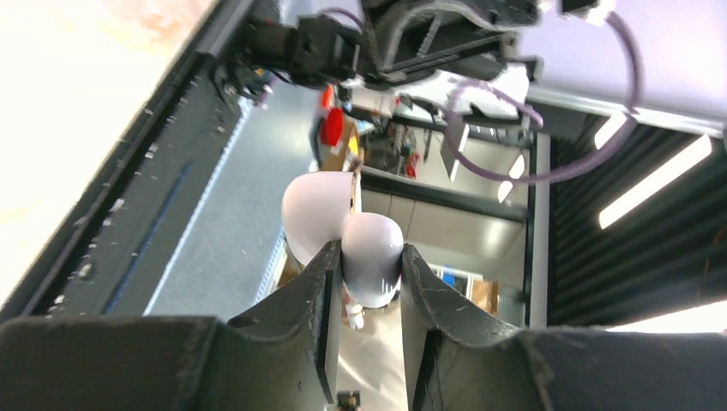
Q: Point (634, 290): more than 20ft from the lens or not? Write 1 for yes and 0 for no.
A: 0
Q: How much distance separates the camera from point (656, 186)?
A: 9.7ft.
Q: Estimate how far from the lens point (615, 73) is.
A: 2.6ft.
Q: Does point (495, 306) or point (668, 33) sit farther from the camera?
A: Point (495, 306).
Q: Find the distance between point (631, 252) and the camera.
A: 10.1ft.
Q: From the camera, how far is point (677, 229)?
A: 9.0ft.
